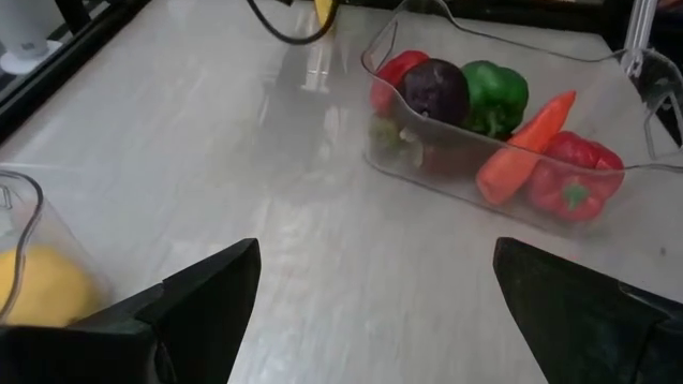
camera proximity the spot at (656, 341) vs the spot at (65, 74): The spot at (656, 341).
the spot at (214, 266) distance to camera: 84 mm.
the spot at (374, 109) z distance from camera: 309 mm.
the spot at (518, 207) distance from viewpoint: 316 mm.
